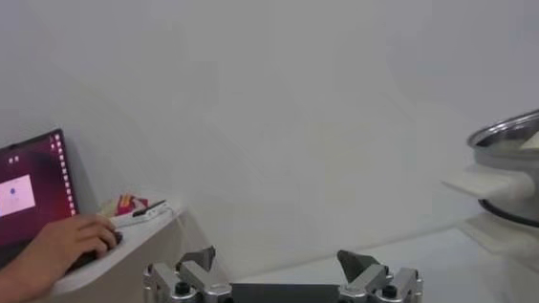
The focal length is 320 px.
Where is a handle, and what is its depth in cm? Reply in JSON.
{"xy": [485, 183], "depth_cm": 30.0}
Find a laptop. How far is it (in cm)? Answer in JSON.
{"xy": [16, 194], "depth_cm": 72.7}
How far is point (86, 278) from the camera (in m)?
0.379
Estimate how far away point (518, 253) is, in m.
0.302
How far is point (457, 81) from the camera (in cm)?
59.1
